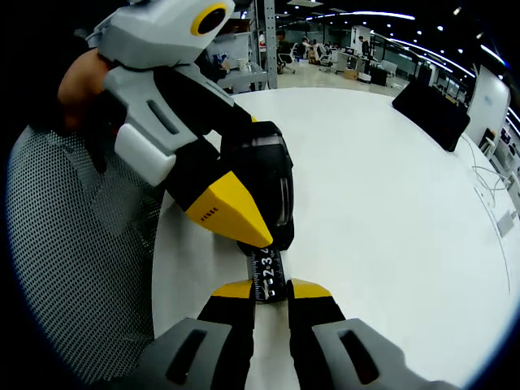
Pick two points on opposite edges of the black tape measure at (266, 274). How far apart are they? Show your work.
Actual size ≈ 2.2 cm
Edge pixels: (252, 277), (283, 272)
Size in the image = √((283 - 252)² + (277 - 272)²) = 31 px
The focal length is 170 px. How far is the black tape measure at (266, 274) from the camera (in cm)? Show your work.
Distance = focal length · actual size / size in the image = 170 · 2.2 / 31 = 12.1 cm
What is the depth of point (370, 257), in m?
0.131
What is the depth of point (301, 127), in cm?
26.2
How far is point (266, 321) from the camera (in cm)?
10.7
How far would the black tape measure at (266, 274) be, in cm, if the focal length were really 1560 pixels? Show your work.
Distance = focal length · actual size / size in the image = 1560 · 2.2 / 31 = 110.7 cm
